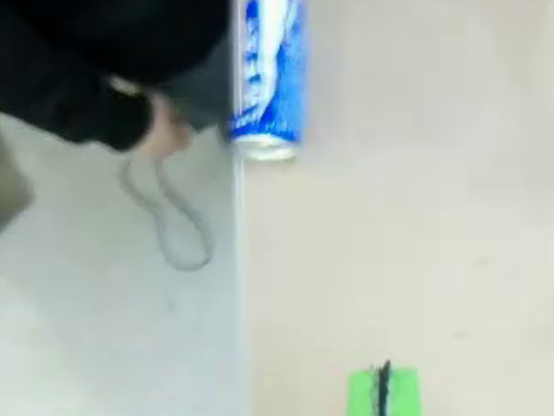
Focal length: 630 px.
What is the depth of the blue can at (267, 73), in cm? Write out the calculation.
True size ≈ 4.9 cm
Edges: (243, 71), (305, 77)
Apparent size = sqrt((305 - 243)^2 + (77 - 71)^2) = 62 px
Depth = focal length * true size / apparent size = 630 * 4.9 / 62 = 49.8 cm
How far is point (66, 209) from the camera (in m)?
1.433
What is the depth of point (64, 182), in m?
1.444
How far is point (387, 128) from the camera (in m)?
0.498
